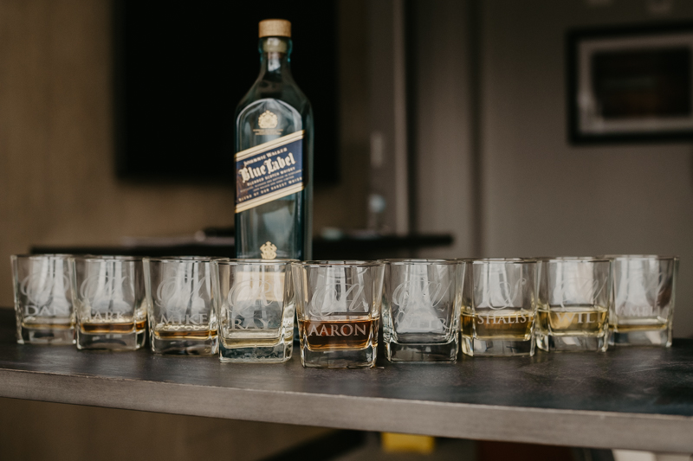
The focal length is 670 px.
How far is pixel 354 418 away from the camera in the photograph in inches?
20.1

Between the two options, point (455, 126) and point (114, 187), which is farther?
point (455, 126)

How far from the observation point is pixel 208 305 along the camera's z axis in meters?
0.69

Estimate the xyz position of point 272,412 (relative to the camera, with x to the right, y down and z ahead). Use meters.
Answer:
(-0.06, 0.14, 0.53)

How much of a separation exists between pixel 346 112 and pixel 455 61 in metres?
0.80

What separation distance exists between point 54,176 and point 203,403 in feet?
5.67

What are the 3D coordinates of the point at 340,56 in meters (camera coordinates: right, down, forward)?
(-0.04, -1.02, 3.94)

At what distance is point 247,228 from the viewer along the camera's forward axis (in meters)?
0.79

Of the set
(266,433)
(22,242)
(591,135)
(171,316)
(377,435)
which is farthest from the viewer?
(591,135)

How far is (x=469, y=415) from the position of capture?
0.49m

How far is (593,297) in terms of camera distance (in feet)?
2.32

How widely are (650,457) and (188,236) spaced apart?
1.78m

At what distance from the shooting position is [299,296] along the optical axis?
2.13 ft

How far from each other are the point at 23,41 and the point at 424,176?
2778 mm

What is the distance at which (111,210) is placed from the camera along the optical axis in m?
2.27

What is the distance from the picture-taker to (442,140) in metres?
4.26

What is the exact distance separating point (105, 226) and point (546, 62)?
295 centimetres

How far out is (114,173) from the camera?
2291mm

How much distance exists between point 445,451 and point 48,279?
265cm

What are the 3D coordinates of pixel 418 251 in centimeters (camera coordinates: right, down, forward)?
(41, 12, 379)

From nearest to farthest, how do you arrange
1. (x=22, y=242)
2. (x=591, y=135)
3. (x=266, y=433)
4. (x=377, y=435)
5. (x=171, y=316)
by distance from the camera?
(x=171, y=316) < (x=22, y=242) < (x=266, y=433) < (x=377, y=435) < (x=591, y=135)

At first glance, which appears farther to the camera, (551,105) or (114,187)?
(551,105)

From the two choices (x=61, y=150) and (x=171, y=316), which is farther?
(x=61, y=150)
